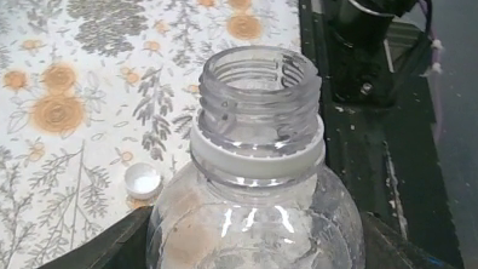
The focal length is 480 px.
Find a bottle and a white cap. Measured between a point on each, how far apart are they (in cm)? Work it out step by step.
Bottle: pixel (254, 251), depth ≈ 11.0 cm
White cap: pixel (142, 178), depth ≈ 41.5 cm
Gap across the image ≈ 10.2 cm
Depth gap = 41.5 - 11.0 = 30.5 cm
Distance = √(gap across the image² + depth gap²) = √(10.2² + 30.5²) = 32.2 cm
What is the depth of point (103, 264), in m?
0.10
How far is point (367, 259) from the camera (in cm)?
12.6
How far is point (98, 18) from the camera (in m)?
0.50
